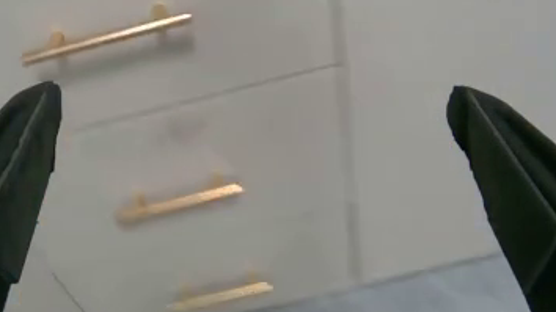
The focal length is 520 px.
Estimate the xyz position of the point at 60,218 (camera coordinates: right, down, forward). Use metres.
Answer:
(-0.284, 0.083, 0.649)

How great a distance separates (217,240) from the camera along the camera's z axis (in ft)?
2.51

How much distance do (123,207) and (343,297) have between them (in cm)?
48.3

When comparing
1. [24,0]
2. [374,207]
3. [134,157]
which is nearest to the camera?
[24,0]

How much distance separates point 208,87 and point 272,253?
0.35 metres

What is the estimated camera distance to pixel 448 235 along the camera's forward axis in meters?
0.93

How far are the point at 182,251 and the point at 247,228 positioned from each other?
0.334 feet

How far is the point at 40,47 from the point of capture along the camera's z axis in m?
0.48

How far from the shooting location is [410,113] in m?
0.70

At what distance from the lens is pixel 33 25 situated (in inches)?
18.17

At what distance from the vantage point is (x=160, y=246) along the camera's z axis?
0.74 m

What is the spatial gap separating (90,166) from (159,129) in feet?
0.33

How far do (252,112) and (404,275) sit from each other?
0.52 meters

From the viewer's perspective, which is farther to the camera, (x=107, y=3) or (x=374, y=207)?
(x=374, y=207)

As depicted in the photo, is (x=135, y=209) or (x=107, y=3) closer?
(x=107, y=3)

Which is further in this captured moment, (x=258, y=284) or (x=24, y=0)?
(x=258, y=284)

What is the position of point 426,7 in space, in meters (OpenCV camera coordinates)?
(0.165, -0.168, 0.583)

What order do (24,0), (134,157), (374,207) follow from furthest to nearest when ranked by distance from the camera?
(374,207) → (134,157) → (24,0)

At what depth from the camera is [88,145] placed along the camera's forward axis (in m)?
0.58

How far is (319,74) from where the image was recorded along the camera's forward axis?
60.6 centimetres

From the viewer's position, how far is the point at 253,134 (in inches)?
25.22

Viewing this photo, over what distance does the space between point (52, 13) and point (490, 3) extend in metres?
0.48

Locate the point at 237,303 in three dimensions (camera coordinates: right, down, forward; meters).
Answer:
(-0.073, 0.257, 0.917)
